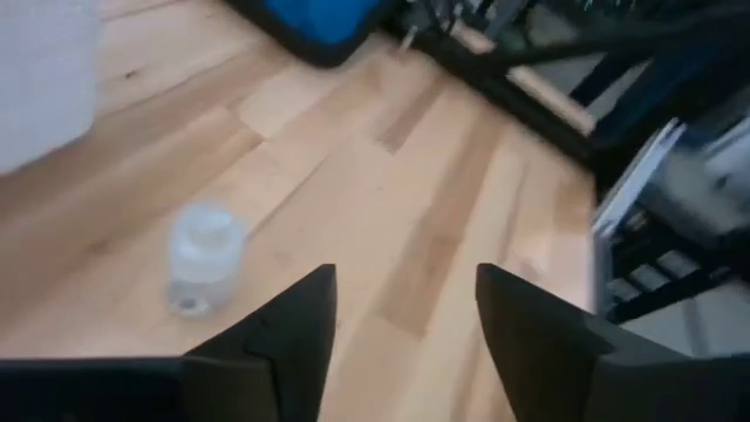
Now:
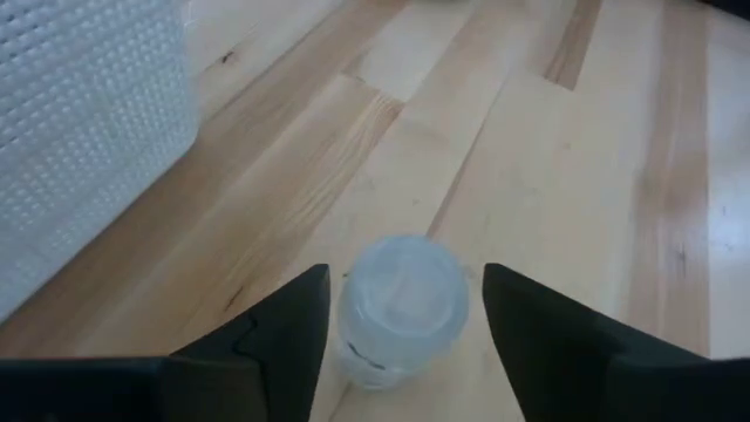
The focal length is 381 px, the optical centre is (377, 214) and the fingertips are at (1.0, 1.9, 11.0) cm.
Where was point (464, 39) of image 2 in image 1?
[325, 103]
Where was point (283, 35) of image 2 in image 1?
[183, 68]
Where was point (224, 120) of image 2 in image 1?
[117, 120]
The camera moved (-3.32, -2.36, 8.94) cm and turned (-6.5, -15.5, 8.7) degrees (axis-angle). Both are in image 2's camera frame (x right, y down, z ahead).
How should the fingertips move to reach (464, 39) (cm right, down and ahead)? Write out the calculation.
Same point in image 1: (325, 103)
Lens distortion: small
With the camera's turn undone = (325, 103) rotated by (6.5, 15.5, -8.7) degrees = (408, 57)
Parallax in x = 408 - 464 = -56 px
Pixels from centre = 408 - 377 = 31 px
Depth = (focal length * move right - pixels from centre * move ahead) / parallax = (381 * (-3.32) - 31 * 8.94) / (-56) = (-1264.92 - 277.14) / (-56) = -1542.06 / (-56) = 27.5 cm
Right of the camera: about 6.4 cm
Down from the camera: about -12.8 cm
Offset = (right, down, depth) - fingertips = (6.4, -12.8, 27.5) - (1.0, 1.9, 11.0) = (5.4, -14.7, 16.5) cm
If I closed now, would that point be between the fingertips? no
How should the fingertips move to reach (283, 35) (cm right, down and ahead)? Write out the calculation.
Same point in image 1: (183, 68)
Lens distortion: small
With the camera's turn undone = (183, 68) rotated by (6.5, 15.5, -8.7) degrees = (273, 56)
Parallax in y = 56 - 35 = 21 px
Pixels from centre = 56 - 214 = -158 px
Depth = (focal length * move down - pixels from centre * move ahead) / parallax = (381 * (-2.36) - (-158) * 8.94) / 21 = (-899.16 - (-1412.52)) / 21 = 513.36 / 21 = 24.4 cm
Right of the camera = (x - centre x) * depth / focal length = (283 - 377) * 24.4 / 381 = -6.0 cm
Down from the camera = (y - centre y) * depth / focal length = (35 - 214) * 24.4 / 381 = -11.5 cm
Offset = (right, down, depth) - fingertips = (-6.0, -11.5, 24.4) - (1.0, 1.9, 11.0) = (-7.0, -13.4, 13.4) cm
If I closed now, would that point be between the fingertips? no
